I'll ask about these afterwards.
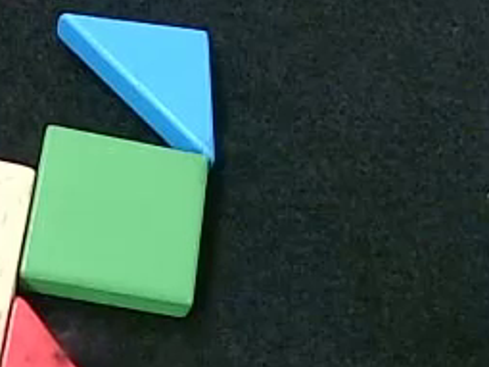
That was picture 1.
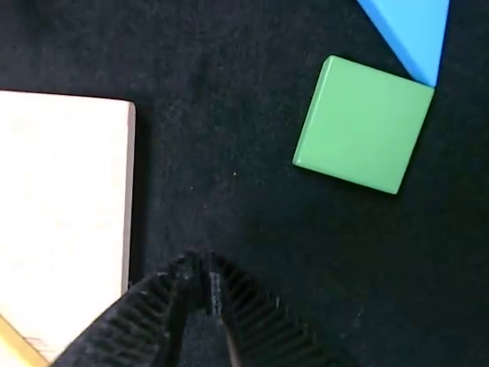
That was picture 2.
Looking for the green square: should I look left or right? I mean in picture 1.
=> left
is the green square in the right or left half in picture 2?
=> right
